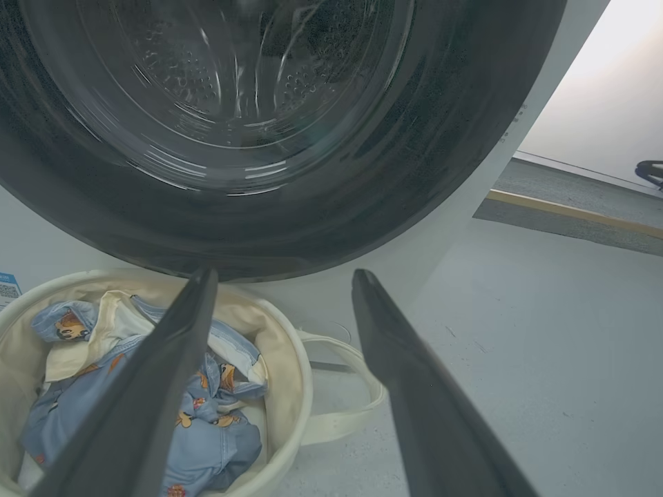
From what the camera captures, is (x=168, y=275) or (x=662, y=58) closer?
(x=168, y=275)

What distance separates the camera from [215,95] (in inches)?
12.61

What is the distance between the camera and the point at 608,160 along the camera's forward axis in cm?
153.1

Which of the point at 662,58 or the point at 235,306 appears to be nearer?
the point at 235,306

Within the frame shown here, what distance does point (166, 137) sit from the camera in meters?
0.324

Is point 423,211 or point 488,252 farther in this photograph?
point 488,252

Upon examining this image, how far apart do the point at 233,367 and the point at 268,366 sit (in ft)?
0.138

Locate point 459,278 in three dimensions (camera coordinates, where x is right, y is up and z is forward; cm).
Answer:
(33.4, -8.0, 95.3)

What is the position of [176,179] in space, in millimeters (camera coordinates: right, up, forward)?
(-154, 69, 326)

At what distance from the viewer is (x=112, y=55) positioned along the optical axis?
0.922 ft

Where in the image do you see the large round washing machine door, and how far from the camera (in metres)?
(282, 241), 0.344 metres

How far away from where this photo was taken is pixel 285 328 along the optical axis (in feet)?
1.267

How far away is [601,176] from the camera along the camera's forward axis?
157.1 cm

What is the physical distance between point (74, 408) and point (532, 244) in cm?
130.5

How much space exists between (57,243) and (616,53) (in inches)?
67.96

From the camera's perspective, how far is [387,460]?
0.520 m

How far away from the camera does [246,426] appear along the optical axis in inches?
13.00

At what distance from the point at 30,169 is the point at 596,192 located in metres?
1.750
